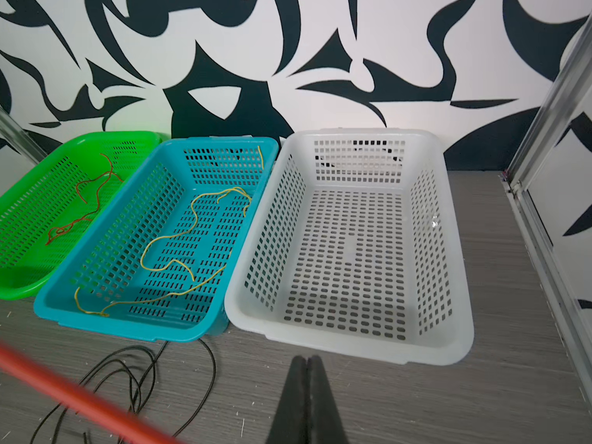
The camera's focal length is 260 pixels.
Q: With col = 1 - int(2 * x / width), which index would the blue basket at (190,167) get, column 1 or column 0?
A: Column 1
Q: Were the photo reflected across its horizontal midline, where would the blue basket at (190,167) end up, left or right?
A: Left
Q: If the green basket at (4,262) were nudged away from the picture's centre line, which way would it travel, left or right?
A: Left
